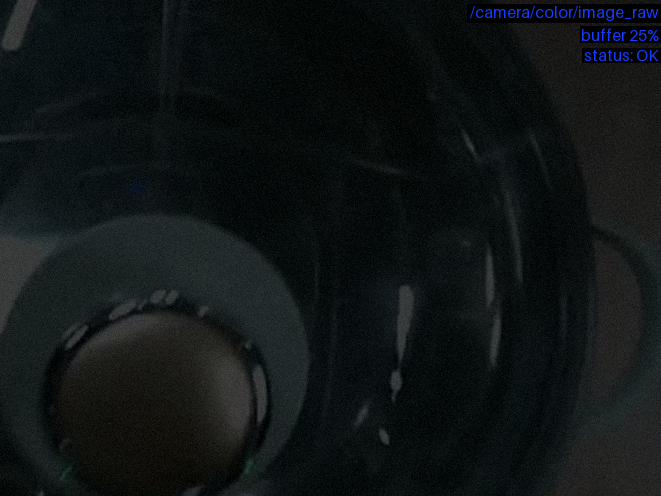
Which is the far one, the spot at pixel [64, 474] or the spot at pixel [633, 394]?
That would be the spot at pixel [633, 394].
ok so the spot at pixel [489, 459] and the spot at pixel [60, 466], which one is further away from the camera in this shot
The farther one is the spot at pixel [489, 459].
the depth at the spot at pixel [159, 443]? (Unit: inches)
Roughly 5.6 inches from the viewpoint.
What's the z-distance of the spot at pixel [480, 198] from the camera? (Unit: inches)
About 9.2 inches from the camera.
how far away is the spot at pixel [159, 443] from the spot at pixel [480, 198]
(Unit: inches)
I'd say 5.0 inches.
